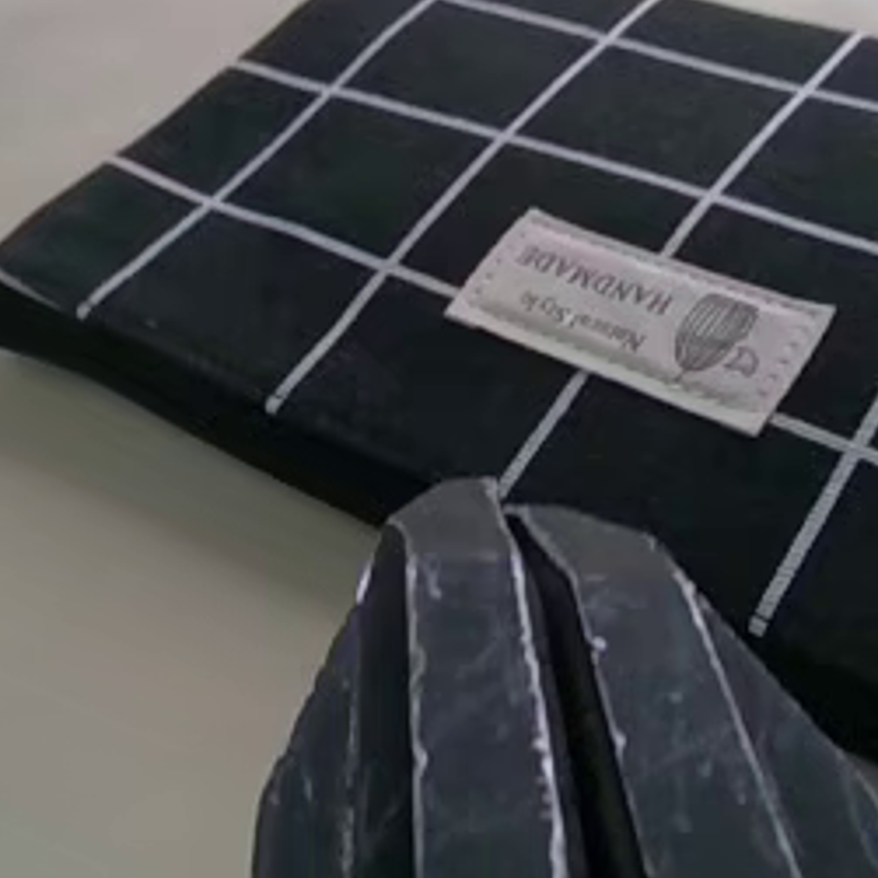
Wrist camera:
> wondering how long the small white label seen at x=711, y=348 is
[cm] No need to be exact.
5
